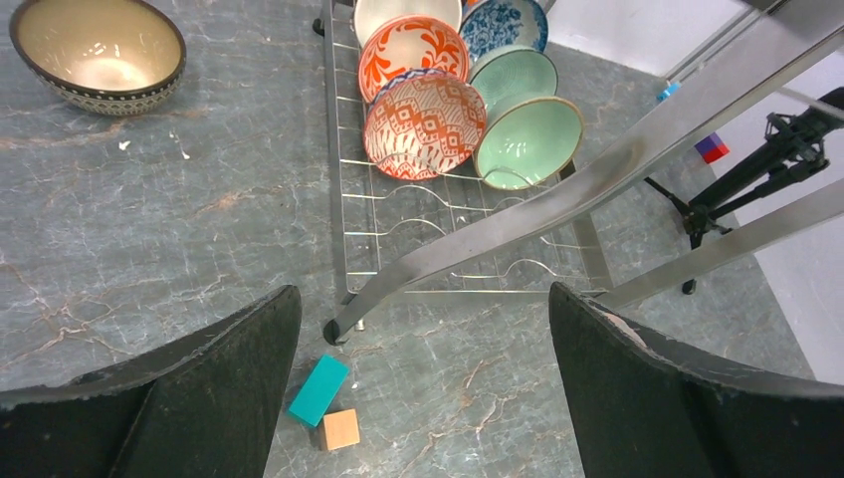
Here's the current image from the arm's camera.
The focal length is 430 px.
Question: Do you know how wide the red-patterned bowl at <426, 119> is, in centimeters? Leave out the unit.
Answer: 11.5

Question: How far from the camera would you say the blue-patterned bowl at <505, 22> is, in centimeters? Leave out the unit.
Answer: 53.2

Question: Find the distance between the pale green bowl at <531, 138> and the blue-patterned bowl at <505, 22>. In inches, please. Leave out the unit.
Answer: 6.9

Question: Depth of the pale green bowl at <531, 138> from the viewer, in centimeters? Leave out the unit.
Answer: 46.5

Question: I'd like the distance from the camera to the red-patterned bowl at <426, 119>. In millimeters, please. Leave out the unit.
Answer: 434

